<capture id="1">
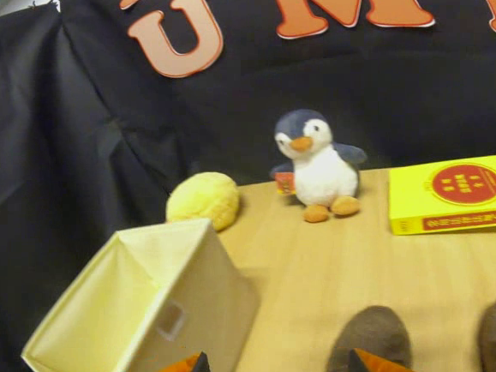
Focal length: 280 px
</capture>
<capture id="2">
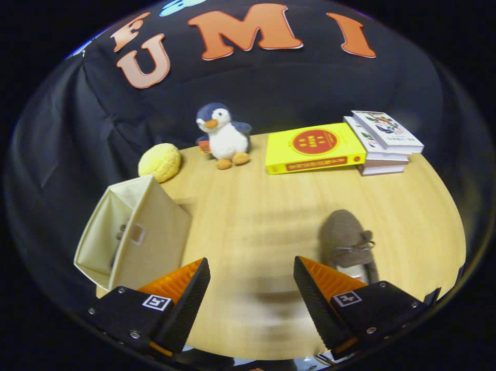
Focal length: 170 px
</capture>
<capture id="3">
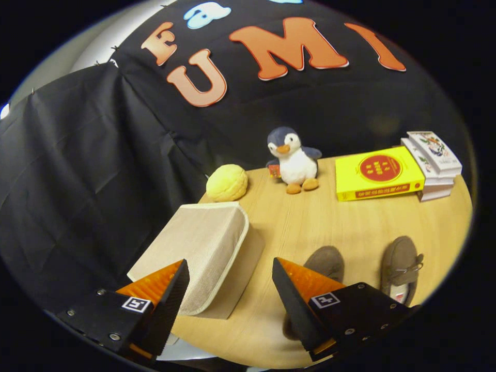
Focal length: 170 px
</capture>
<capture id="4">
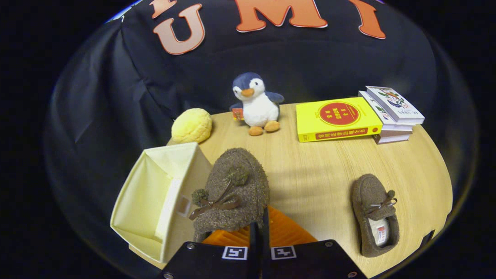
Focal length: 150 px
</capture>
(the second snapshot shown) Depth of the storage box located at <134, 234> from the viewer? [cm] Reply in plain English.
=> The camera is separated from the storage box located at <134, 234> by 22 cm.
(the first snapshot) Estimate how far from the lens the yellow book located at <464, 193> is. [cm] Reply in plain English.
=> Measured from the camera, the yellow book located at <464, 193> is 36 cm away.
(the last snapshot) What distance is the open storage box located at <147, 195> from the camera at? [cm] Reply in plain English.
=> Looking through the camera, the open storage box located at <147, 195> is about 31 cm away.
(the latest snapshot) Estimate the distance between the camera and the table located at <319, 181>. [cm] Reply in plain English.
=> The camera depth at the table located at <319, 181> is 32 cm.
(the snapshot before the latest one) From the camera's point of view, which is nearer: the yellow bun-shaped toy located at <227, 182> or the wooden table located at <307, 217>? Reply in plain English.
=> Measured from the camera, the closer of the yellow bun-shaped toy located at <227, 182> and the wooden table located at <307, 217> is the wooden table.
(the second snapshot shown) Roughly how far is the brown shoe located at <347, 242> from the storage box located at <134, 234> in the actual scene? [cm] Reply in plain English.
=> Taking depth into account, the brown shoe located at <347, 242> and the storage box located at <134, 234> are 34 cm apart.
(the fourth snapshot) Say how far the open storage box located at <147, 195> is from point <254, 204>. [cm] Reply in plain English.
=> Taking depth into account, the open storage box located at <147, 195> and point <254, 204> are 36 cm apart.
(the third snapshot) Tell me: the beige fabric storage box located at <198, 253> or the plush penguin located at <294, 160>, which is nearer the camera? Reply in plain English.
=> Of the beige fabric storage box located at <198, 253> and the plush penguin located at <294, 160>, the camera is closer to the beige fabric storage box.
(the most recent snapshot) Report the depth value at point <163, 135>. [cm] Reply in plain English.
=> From where the picture was taken, point <163, 135> is about 92 cm away.
